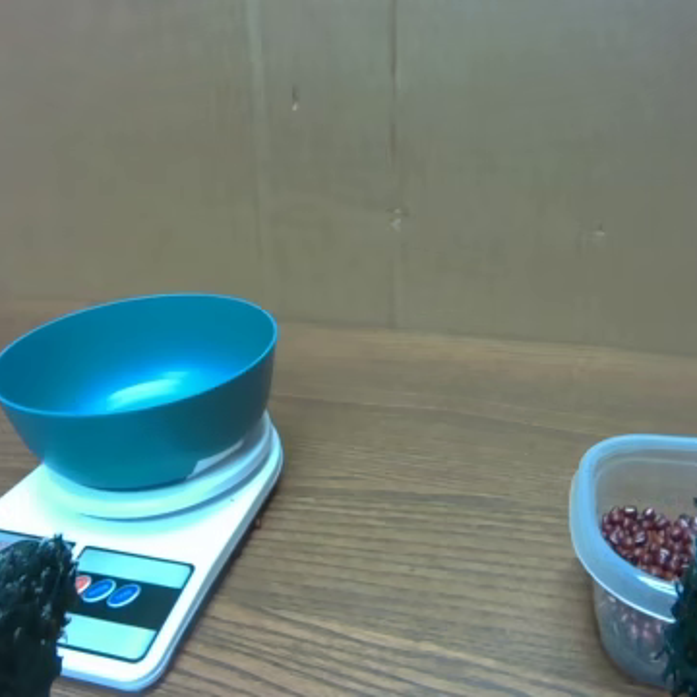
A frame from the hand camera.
Advance the TCP 3 inches along its approach direction: would it remain short of the white scale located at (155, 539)? (Y/N)
Y

How far does the arm still need to advance before the fingertips are even with the blue bowl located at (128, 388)?
12.7 inches

How far should the hand move laterally to line up with the white scale?
4.9 inches to the left

Need to know: does aligning with the blue bowl require a leftward move of the jaws? (Y/N)
Y

